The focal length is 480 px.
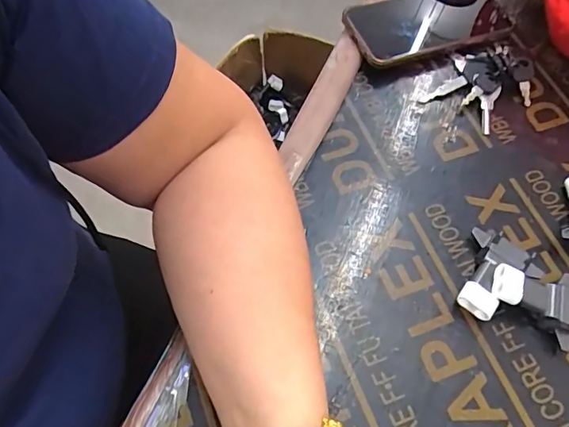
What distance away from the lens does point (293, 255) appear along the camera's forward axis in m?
0.305

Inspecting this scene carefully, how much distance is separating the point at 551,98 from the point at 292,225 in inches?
11.77

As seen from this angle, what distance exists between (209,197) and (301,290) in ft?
0.275

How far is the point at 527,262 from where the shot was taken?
0.355 m

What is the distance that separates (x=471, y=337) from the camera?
347mm

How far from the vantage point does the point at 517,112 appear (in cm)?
44.2

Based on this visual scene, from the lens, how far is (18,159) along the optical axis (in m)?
0.238

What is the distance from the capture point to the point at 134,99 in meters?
0.278

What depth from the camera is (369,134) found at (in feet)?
1.393

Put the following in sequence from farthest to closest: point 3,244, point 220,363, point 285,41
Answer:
point 285,41, point 220,363, point 3,244

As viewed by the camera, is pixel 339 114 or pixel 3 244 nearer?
pixel 3 244

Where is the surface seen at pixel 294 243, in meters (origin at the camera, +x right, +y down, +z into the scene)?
(0.007, 0.020, 0.313)

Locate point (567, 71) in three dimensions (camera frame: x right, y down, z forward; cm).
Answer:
(27.7, -13.9, 46.7)

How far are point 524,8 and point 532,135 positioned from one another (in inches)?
7.87

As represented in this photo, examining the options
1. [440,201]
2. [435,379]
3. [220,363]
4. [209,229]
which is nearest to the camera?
[220,363]

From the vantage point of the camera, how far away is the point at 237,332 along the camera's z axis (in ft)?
0.891

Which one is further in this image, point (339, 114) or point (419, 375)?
point (339, 114)

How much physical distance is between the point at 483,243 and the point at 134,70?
27.7 centimetres

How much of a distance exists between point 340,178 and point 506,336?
174 millimetres

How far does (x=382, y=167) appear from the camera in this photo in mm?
409

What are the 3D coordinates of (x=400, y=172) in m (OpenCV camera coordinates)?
(0.099, -0.035, 0.405)

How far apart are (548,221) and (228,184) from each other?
0.269 meters

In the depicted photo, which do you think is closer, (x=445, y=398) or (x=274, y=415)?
(x=274, y=415)
